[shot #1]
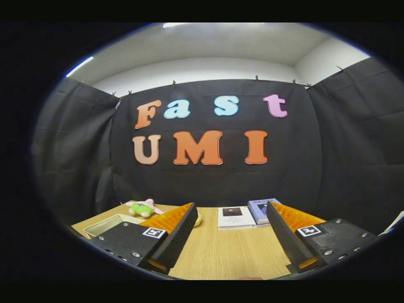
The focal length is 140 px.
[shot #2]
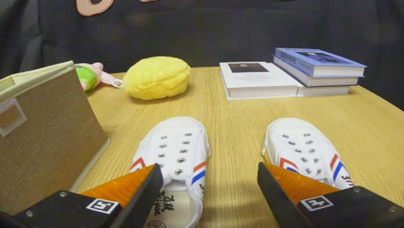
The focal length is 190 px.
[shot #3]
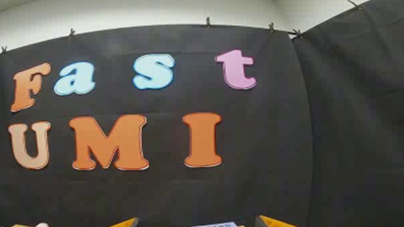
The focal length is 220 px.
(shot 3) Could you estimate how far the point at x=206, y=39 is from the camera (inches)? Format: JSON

{"estimate_in": 43.6}

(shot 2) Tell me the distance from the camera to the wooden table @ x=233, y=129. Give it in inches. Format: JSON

{"estimate_in": 12.0}

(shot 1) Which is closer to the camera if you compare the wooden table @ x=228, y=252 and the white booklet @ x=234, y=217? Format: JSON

{"estimate": "wooden table"}

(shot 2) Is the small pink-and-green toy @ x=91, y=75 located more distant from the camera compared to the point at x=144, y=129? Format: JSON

{"estimate": true}

